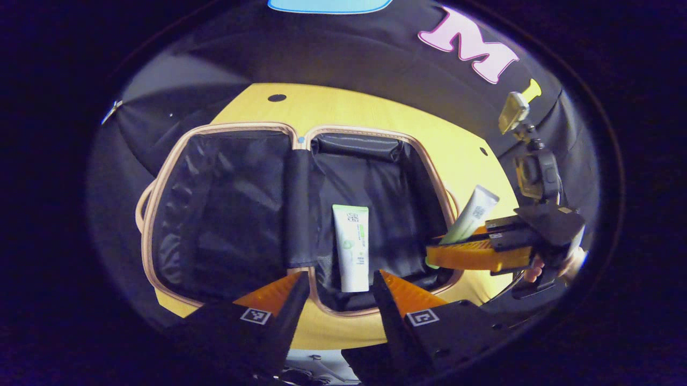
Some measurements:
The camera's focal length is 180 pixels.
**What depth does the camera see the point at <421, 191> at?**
27.9 cm

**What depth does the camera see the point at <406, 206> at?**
28.5 cm

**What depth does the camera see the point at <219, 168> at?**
24.0 cm

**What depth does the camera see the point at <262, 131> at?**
26.8 cm

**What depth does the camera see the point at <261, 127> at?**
26.3 cm

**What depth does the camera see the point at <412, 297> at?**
8.5 cm

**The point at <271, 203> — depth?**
23.2 cm

